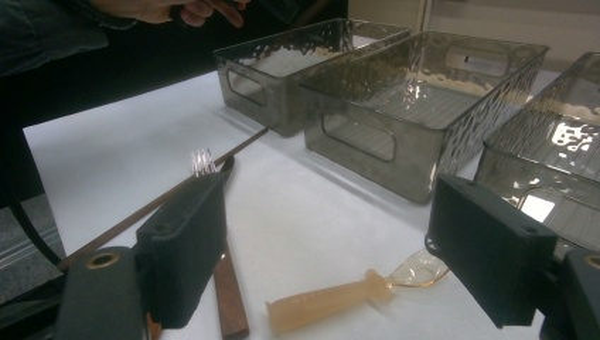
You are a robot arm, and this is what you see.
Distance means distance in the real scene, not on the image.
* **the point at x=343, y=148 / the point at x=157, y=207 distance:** 18.7cm.
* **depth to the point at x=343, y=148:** 30.4cm.
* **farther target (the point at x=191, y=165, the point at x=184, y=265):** The point at x=191, y=165.
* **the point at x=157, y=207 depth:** 29.1cm.
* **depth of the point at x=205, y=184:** 8.8cm.
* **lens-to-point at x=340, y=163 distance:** 31.9cm.
